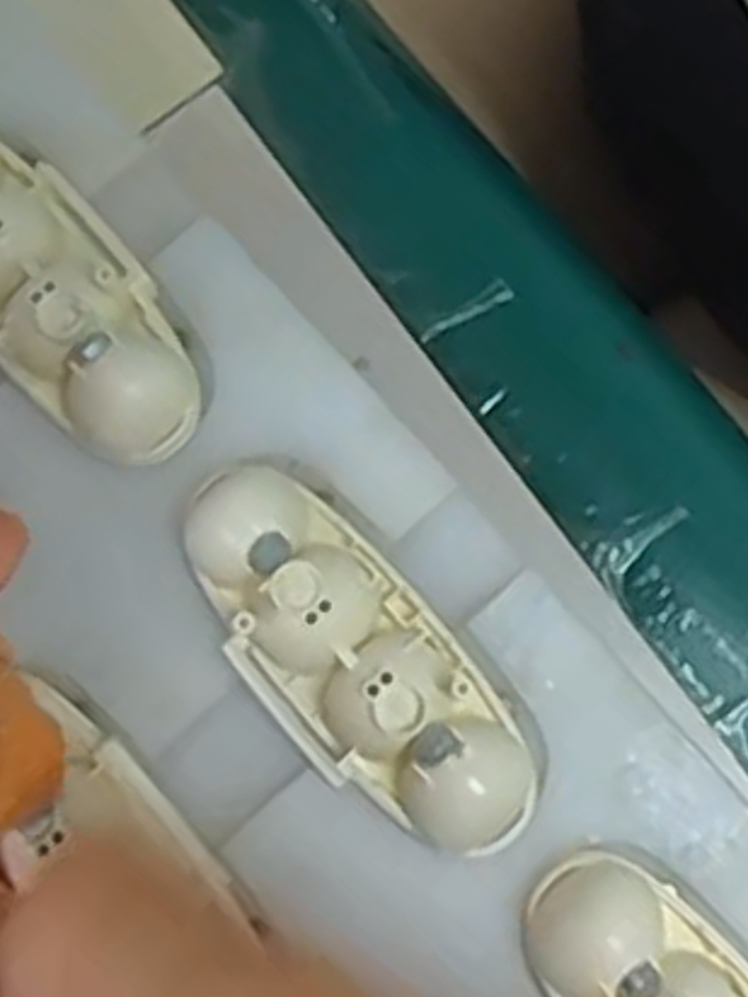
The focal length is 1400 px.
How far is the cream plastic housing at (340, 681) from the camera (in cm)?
19.5
